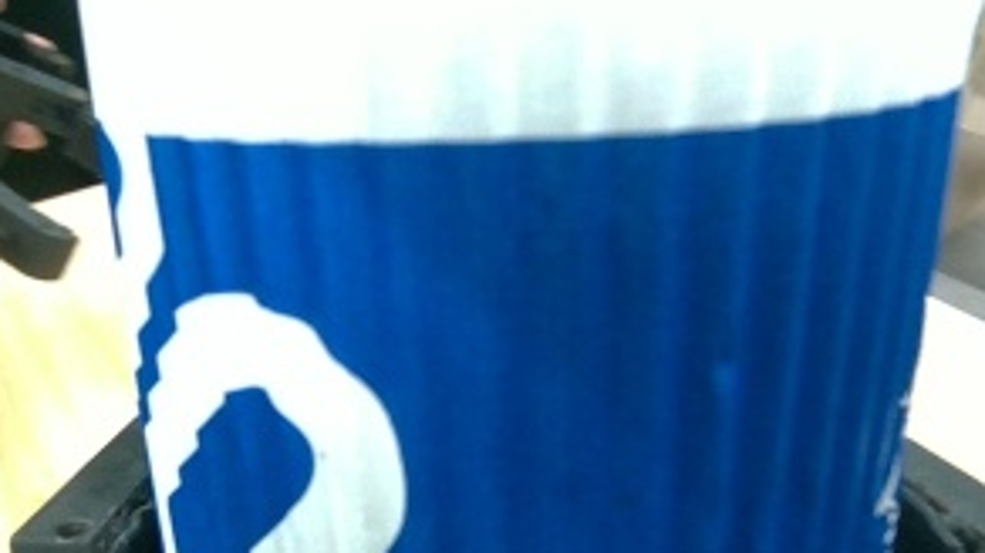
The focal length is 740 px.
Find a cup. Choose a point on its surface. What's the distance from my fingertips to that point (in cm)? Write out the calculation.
Where the fingertips would meet: at (491, 429), depth ≈ 11.2 cm
Cup: at (531, 423), depth ≈ 4.6 cm
Ahead = object depth - fingertip depth = 4.6 - 11.2 = -6.6 cm
Right of the fingertips ≈ -0.3 cm
Down from the fingertips ≈ -0.4 cm
Straight-line distance = √(ahead² + right² + down²) = √((-6.6)² + (-0.3)² + (-0.4)²) = 6.6 cm
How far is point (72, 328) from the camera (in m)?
0.41
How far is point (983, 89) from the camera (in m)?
1.25
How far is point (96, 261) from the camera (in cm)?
46.8
